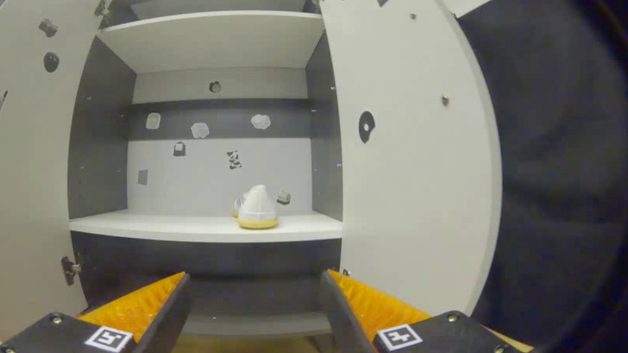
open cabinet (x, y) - (215, 41)
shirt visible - false
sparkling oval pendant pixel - not in the image
